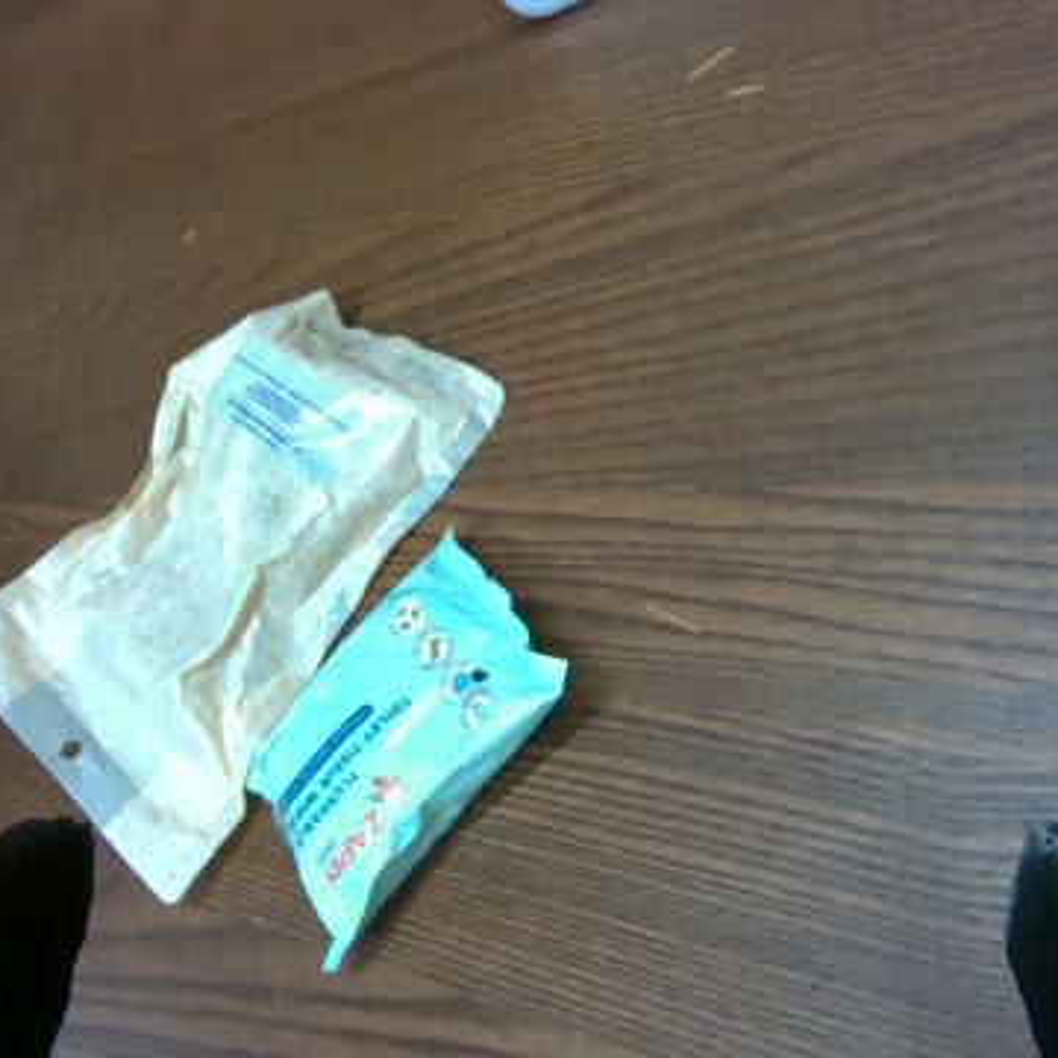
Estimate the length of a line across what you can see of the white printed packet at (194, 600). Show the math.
Actual size ≈ 23.3 cm
Opposite edges: (56, 774), (405, 338)
Size in the image = √((405 - 56)² + (774 - 338)²) = 558 px
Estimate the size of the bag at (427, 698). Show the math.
Actual size ≈ 10.7 cm
Opposite edges: (294, 860), (509, 599)
Size in the image = √((509 - 294)² + (860 - 599)²) = 338 px
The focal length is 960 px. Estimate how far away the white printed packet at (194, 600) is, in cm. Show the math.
Distance from the camera = focal length · actual size / size in the image = 960 · 23.3 / 558 = 40.1 cm
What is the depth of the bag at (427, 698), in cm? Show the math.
Distance from the camera = focal length · actual size / size in the image = 960 · 10.7 / 338 = 30.4 cm
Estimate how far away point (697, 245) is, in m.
0.33
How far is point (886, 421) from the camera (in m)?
0.28
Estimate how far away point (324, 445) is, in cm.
37.0
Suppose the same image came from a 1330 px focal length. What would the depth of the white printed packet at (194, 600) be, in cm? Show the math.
Distance from the camera = focal length · actual size / size in the image = 1330 · 23.3 / 558 = 55.5 cm
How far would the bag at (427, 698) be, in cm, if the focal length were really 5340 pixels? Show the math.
Distance from the camera = focal length · actual size / size in the image = 5340 · 10.7 / 338 = 169.0 cm
